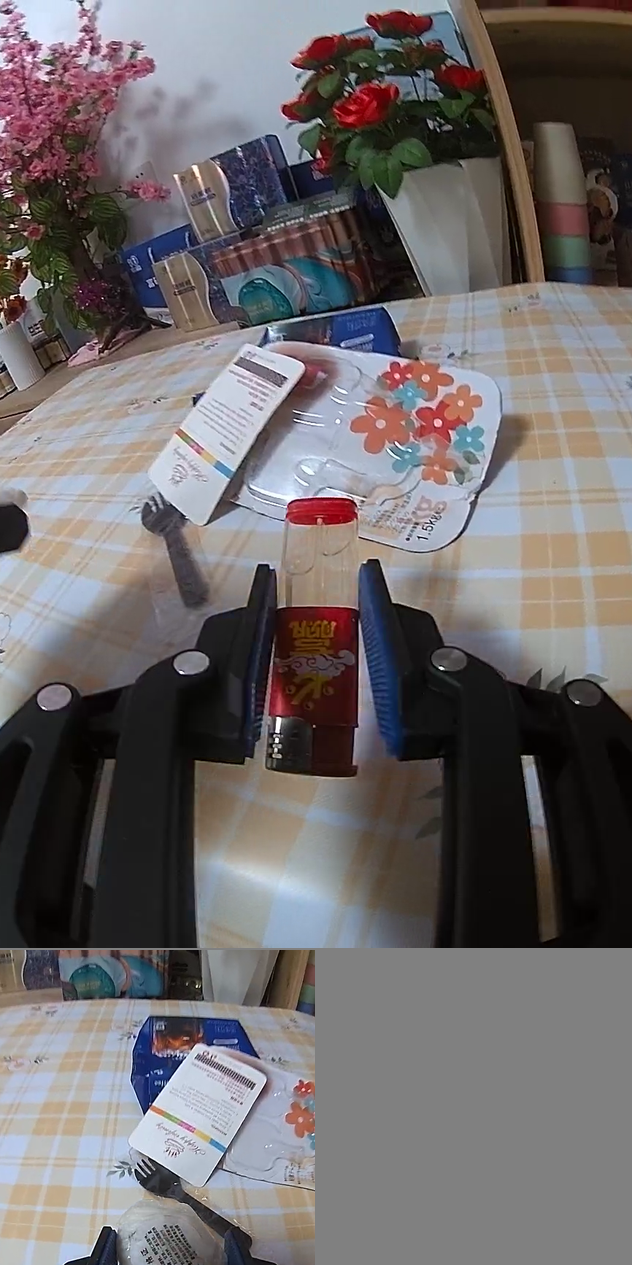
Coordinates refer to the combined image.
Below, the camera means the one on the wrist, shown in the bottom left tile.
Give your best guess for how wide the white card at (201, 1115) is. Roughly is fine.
69 millimeters.
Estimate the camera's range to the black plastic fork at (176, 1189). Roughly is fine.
234 millimeters.
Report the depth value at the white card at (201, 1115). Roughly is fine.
244 millimeters.
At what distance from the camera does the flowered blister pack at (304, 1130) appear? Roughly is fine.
265 millimeters.
